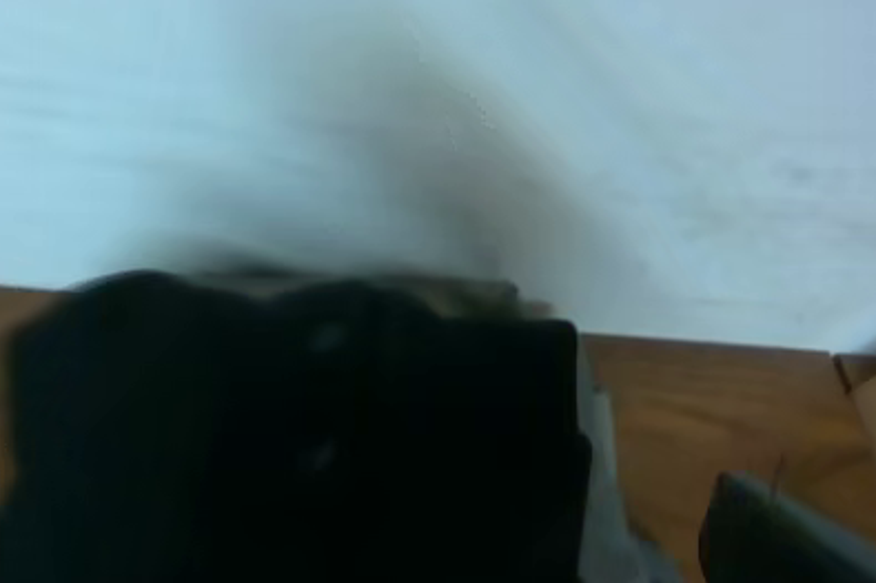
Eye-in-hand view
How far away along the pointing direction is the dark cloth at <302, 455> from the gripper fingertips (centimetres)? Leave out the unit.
11.9
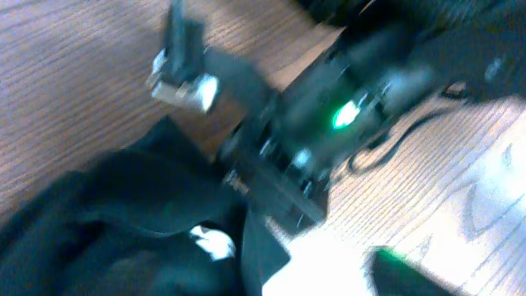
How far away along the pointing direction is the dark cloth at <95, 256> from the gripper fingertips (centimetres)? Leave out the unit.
8.5
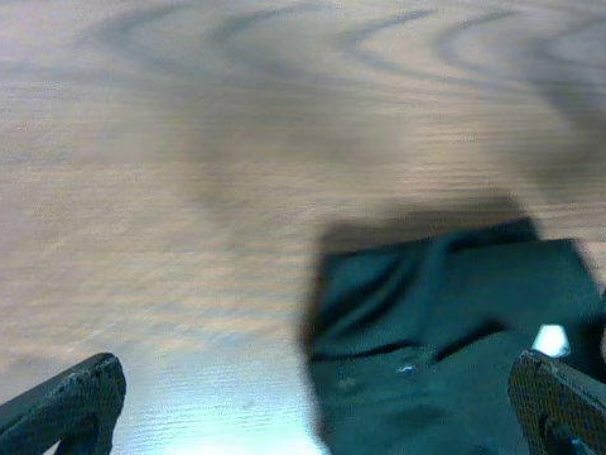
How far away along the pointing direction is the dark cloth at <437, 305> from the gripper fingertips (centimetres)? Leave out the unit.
19.0
